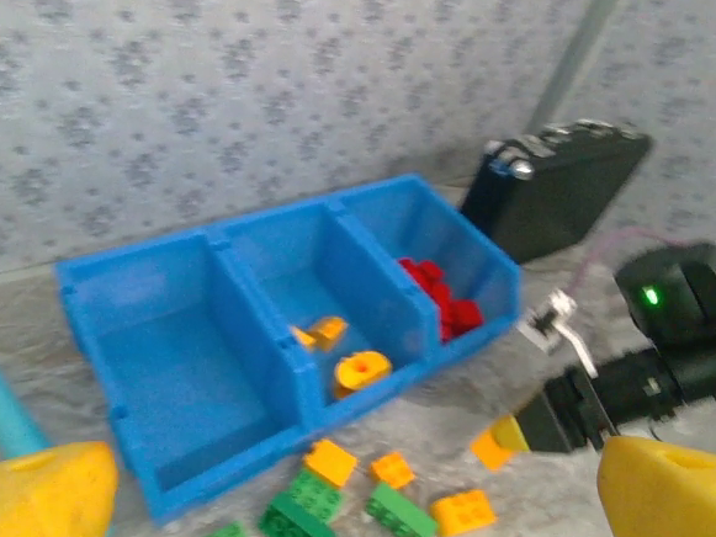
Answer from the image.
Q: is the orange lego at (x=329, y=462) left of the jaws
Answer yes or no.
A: Yes.
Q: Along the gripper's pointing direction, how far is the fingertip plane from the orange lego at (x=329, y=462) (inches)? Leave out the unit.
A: 10.6
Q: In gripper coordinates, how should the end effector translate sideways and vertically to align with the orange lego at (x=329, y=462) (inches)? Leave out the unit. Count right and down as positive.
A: (-0.8, +10.8)
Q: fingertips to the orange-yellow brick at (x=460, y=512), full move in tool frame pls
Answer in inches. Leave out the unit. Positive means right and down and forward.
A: (+4.1, +12.7, +10.0)
